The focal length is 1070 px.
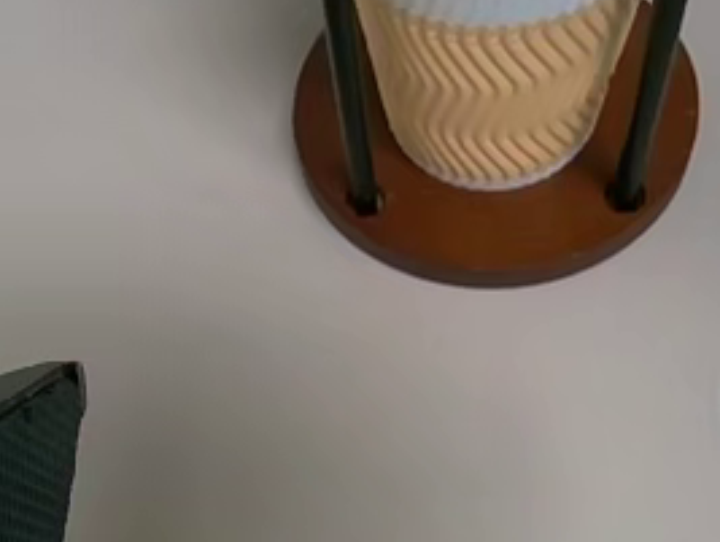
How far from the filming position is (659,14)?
0.22 m

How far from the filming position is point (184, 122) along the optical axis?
301 millimetres

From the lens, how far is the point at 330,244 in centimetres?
28.1

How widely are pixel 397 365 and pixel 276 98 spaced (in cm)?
8.8

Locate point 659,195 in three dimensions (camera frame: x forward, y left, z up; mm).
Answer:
(270, -74, 19)

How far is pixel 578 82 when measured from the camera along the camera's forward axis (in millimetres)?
239

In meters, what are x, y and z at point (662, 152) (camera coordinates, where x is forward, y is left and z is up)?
(0.276, -0.076, 0.030)

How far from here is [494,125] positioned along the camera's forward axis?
24.6cm

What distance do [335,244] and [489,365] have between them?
5.2 cm

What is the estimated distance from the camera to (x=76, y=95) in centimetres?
30.8

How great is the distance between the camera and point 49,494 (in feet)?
0.30

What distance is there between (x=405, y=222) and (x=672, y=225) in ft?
0.22

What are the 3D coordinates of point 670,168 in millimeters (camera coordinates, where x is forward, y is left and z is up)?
(274, -78, 26)

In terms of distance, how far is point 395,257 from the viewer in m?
0.27

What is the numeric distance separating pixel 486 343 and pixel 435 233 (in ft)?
0.10

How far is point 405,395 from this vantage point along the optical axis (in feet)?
0.85

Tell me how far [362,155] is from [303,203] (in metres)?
0.04

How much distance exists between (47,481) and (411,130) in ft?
0.61
